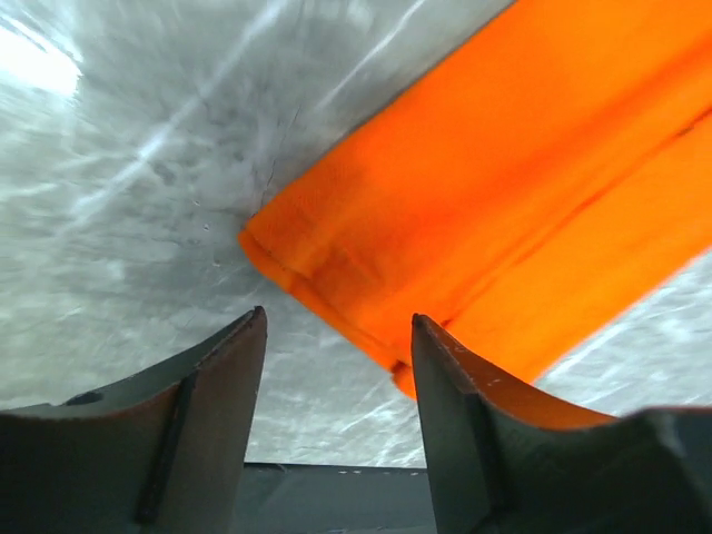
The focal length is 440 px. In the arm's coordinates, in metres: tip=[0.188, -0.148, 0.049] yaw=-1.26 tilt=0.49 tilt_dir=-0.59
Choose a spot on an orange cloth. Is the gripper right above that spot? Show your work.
Orange cloth: pixel (527, 191)
Where the gripper would land: (308, 270)
Offset right in the image ≈ 0.100 m
Offset up in the image ≈ 0.021 m
Image right, in the arm's axes = (cos(yaw), sin(yaw)) = (cos(-1.26), sin(-1.26)) = (0.306, -0.952)
Image up, in the arm's axes = (-sin(yaw), cos(yaw)) = (0.952, 0.306)
Move = offset right × image right + offset up × image up = 0.100 × (0.306, -0.952) + 0.021 × (0.952, 0.306) = (0.051, -0.089) m
New position = tip + move = (0.188, -0.148) + (0.051, -0.089) = (0.239, -0.237) m
Distance to move = √(0.051² + (-0.089)²) = 0.103 m
Lined up (within 0.02 m)? 0.103 ≥ 0.02, so no
